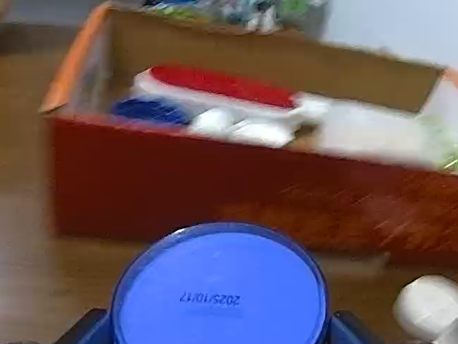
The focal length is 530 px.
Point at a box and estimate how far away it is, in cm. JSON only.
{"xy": [296, 186], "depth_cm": 26.3}
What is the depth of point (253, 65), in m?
0.46
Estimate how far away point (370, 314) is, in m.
0.27
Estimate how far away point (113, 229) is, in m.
0.27
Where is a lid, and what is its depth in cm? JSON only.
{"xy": [220, 320], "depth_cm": 14.0}
